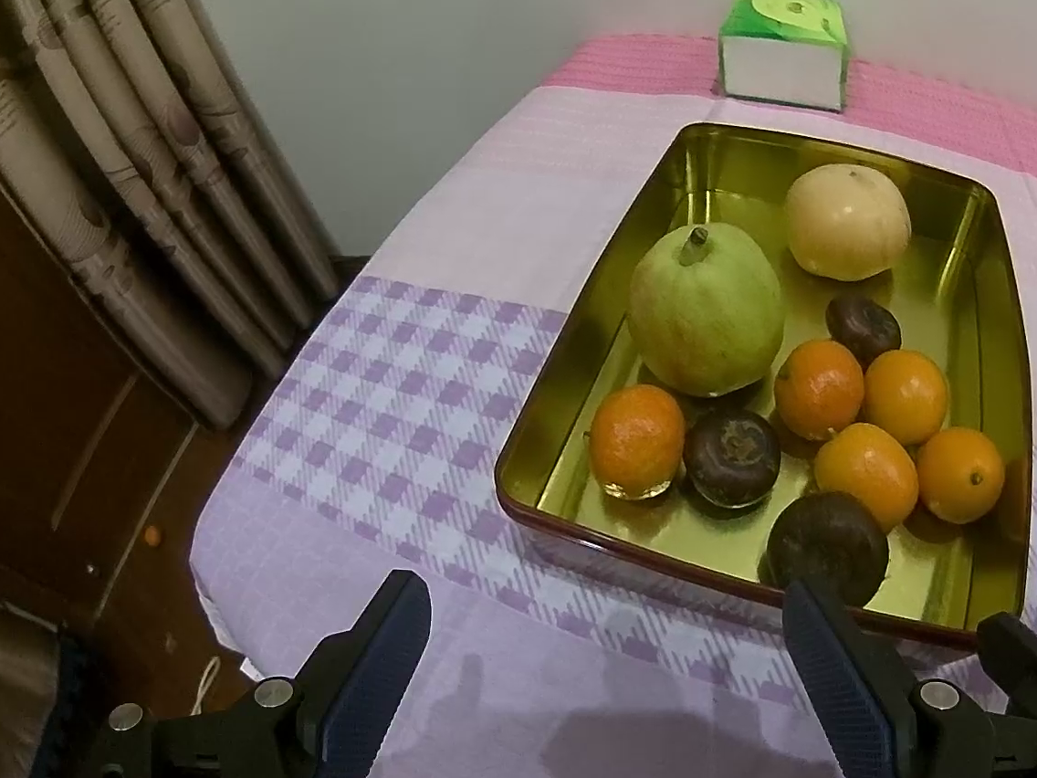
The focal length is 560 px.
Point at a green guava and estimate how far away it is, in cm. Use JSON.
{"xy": [705, 322], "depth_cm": 19.3}
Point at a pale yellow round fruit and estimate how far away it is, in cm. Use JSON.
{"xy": [849, 224], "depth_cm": 23.1}
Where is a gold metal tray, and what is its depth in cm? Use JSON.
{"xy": [1009, 322], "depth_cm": 19.0}
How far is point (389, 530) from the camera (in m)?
0.226
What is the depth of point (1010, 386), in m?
0.180
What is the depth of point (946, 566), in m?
0.183
